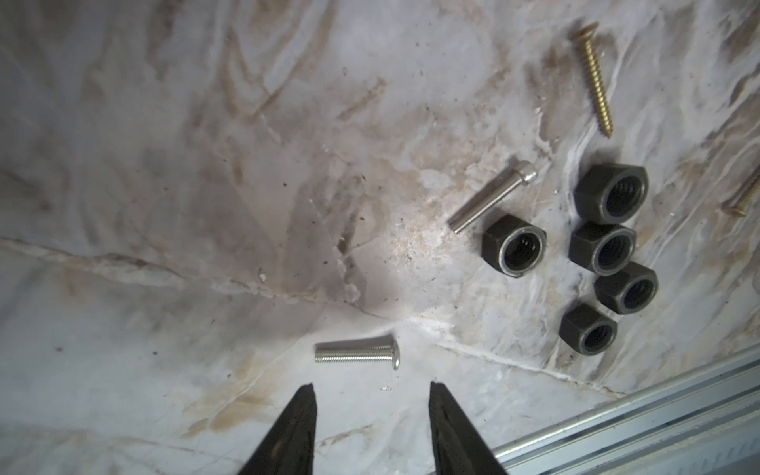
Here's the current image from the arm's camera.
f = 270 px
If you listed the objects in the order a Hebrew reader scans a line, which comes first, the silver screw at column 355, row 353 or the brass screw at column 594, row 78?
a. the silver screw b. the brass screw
b.
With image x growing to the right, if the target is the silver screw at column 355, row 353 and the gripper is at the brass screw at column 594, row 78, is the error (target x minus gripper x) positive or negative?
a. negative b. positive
a.
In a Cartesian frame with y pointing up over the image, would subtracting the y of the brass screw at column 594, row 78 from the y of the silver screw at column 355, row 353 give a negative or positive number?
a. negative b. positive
a.
